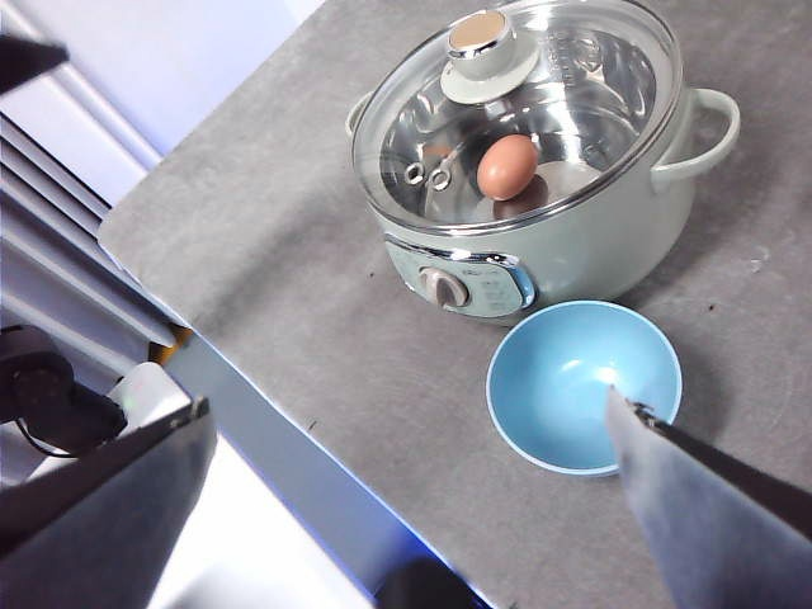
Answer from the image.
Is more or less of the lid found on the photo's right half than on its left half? More
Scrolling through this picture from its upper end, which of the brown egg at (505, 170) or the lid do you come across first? The lid
